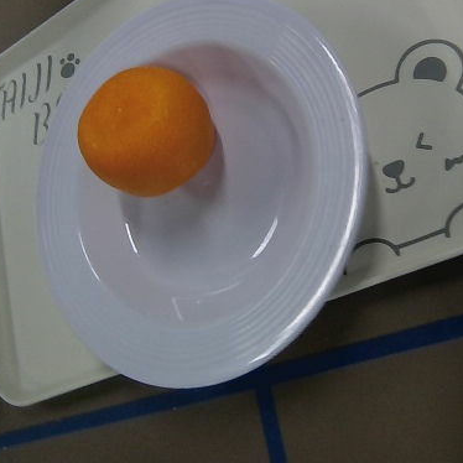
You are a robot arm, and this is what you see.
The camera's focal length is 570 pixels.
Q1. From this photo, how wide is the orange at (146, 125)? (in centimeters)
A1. 6.7 cm

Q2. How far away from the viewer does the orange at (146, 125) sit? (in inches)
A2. 11.2 in

